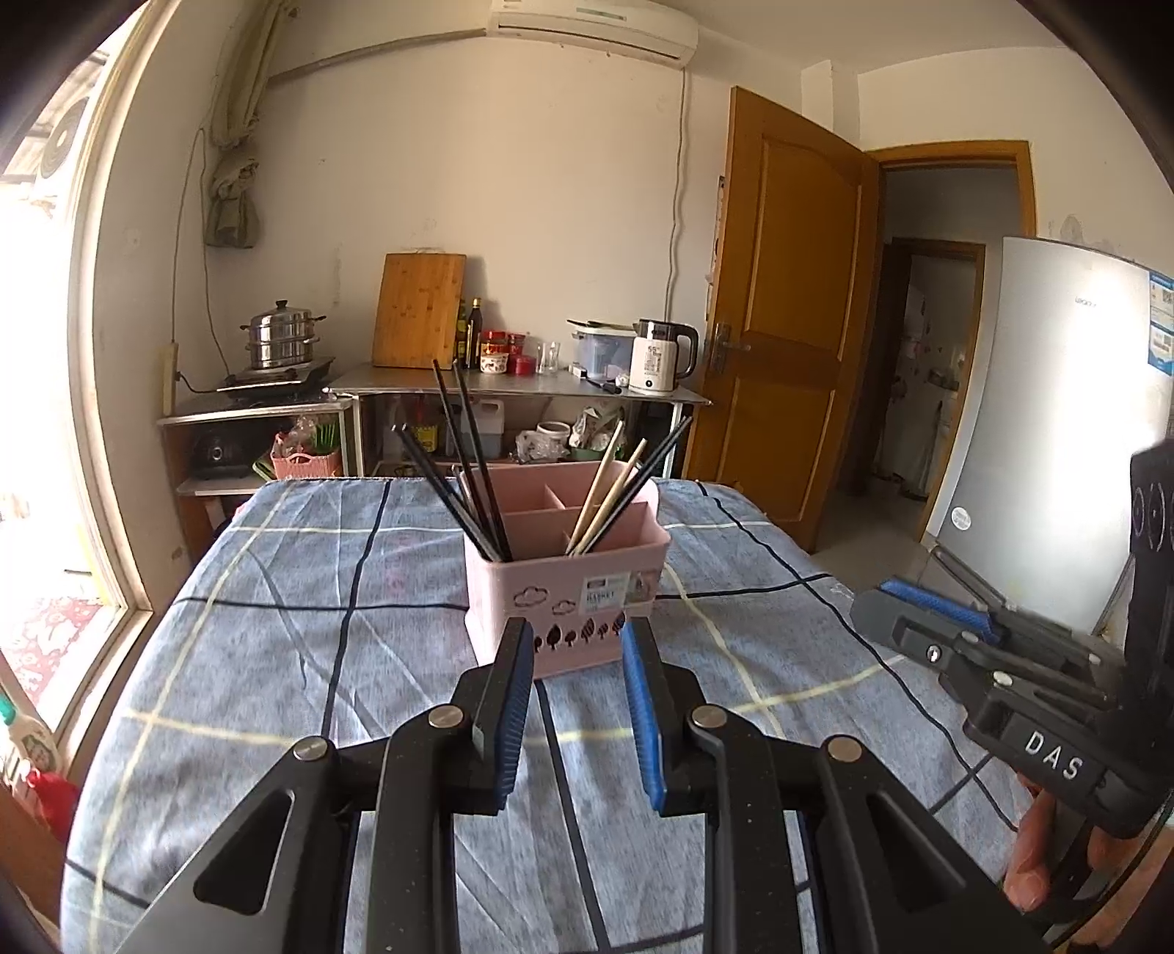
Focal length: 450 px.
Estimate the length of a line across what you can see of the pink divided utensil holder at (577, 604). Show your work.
True span ≈ 17.2 cm
Edge pixels: (566, 463), (569, 671)
Span in the image = √((569 − 566)² + (671 − 463)²) = 208 px
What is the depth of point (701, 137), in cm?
136.0
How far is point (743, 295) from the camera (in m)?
1.376
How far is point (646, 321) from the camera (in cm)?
130.5
